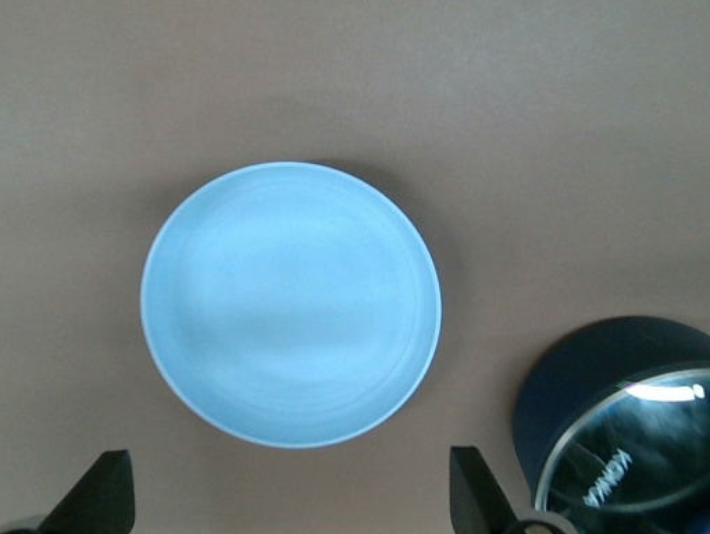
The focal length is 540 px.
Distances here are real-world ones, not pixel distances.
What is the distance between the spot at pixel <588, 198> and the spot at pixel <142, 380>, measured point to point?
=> 33.7 centimetres
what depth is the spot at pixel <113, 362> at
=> 39.1 centimetres
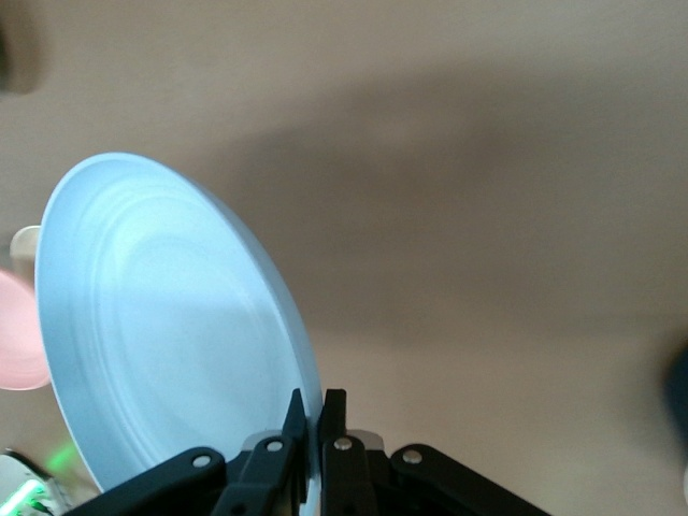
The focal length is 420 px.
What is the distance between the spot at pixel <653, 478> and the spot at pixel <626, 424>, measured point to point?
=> 6.7 centimetres
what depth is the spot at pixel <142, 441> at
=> 22.9 centimetres
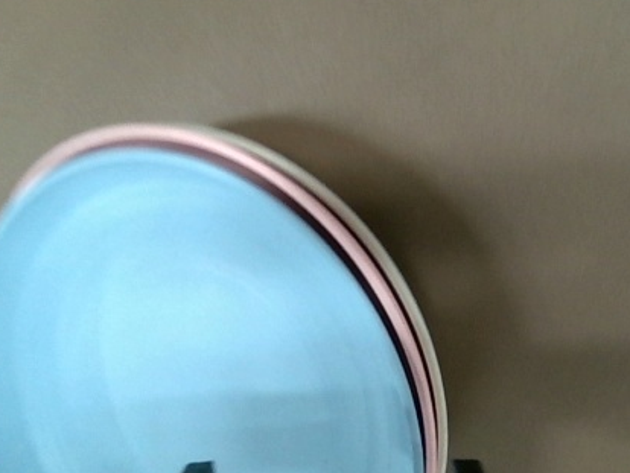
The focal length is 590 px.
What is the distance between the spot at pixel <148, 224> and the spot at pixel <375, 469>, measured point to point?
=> 10.8 centimetres
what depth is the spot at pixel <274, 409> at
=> 20.1 centimetres
